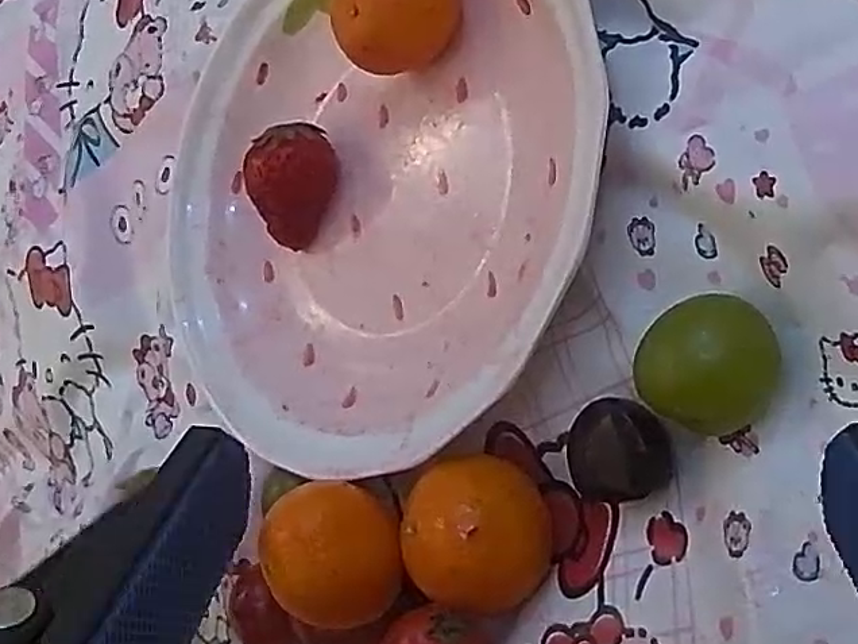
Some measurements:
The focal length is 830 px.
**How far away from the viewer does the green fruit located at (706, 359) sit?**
Approximately 18 centimeters

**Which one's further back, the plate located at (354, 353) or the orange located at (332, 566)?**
The plate

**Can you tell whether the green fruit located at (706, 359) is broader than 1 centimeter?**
Yes

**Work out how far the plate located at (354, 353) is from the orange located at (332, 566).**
Approximately 9 centimeters

